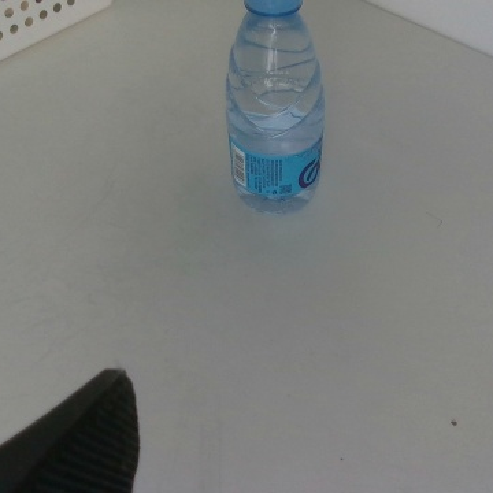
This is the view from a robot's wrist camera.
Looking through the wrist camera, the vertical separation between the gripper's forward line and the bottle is 0.040 meters up.
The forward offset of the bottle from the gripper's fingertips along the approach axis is 0.277 meters.
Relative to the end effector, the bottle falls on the left.
